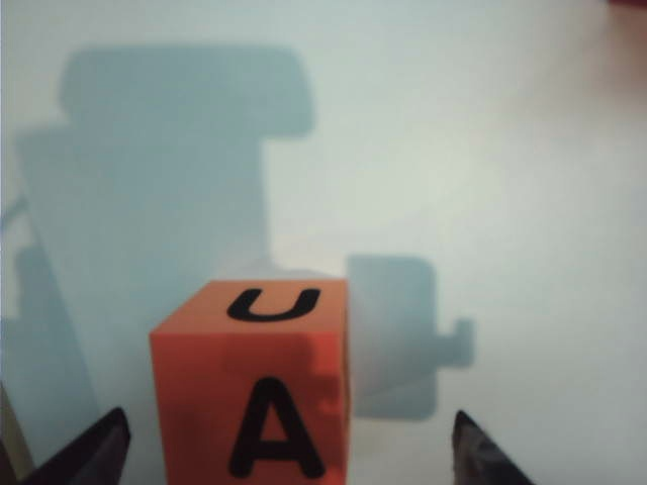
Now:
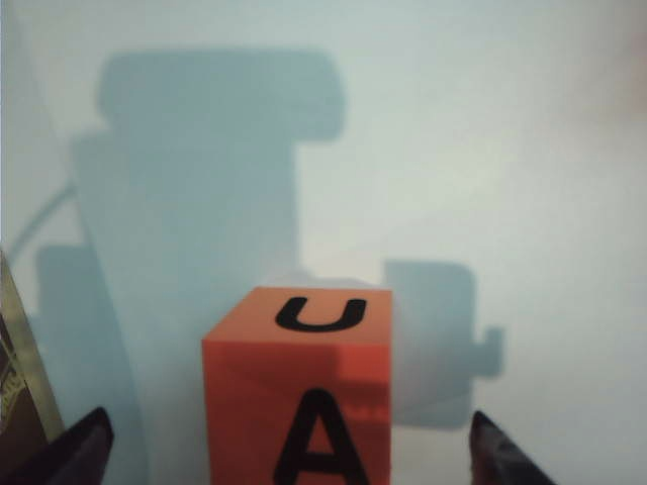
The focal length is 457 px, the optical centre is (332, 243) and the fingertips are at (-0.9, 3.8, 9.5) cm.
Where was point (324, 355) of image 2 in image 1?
[274, 344]
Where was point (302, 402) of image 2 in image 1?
[254, 391]
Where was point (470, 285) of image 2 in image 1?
[430, 277]
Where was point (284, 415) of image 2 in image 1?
[236, 405]
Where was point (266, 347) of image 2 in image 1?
[215, 338]
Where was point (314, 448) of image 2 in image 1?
[268, 435]
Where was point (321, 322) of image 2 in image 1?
[273, 312]
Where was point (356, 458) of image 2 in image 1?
[309, 442]
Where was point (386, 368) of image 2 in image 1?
[339, 355]
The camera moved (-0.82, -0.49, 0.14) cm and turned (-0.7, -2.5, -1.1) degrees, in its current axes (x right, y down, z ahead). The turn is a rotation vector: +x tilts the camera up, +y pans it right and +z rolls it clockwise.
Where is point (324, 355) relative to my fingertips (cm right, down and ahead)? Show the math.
Match in image 1: (274, 344)
Lens distortion: small
Corrected for the turn = (274, 344) rotated by (0.7, 2.5, 1.1) degrees = (292, 337)
Shift in x = 292 − 324 = -32 px
Pixels from centre = 292 − 332 = -40 px
Depth = (focal length × move right − pixels from centre × move ahead) / shift = (457 × (-0.82) − (-40) × 0.14) / (-32) = (-374.74 − (-5.6)) / (-32) = -369.14 / (-32) = 11.5 cm
Right of the camera = (x − centre x) × depth / focal length = (324 − 332) × 11.5 / 457 = -0.2 cm
Down from the camera = (y − centre y) × depth / focal length = (355 − 243) × 11.5 / 457 = 2.8 cm
From the fingertips = (right, down, depth) − fingertips = (-0.2, 2.8, 11.5) − (-0.9, 3.8, 9.5) = (0.7, -1.0, 2.0) cm
Would the fingertips close on that exact spot? no
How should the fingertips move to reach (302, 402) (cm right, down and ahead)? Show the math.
Match in image 1: (254, 391)
Lens distortion: small
Corrected for the turn = (254, 391) rotated by (0.7, 2.5, 1.1) degrees = (272, 383)
Shift in x = 272 − 302 = -30 px
Pixels from centre = 272 − 332 = -60 px
Depth = (focal length × move right − pixels from centre × move ahead) / shift = (457 × (-0.82) − (-60) × 0.14) / (-30) = (-374.74 − (-8.4)) / (-30) = -366.34 / (-30) = 12.2 cm
Right of the camera = (x − centre x) × depth / focal length = (302 − 332) × 12.2 / 457 = -0.8 cm
Down from the camera = (y − centre y) × depth / focal length = (402 − 243) × 12.2 / 457 = 4.2 cm
From the fingertips = (right, down, depth) − fingertips = (-0.8, 4.2, 12.2) − (-0.9, 3.8, 9.5) = (0.1, 0.4, 2.7) cm
Would the fingertips close on that exact spot? no
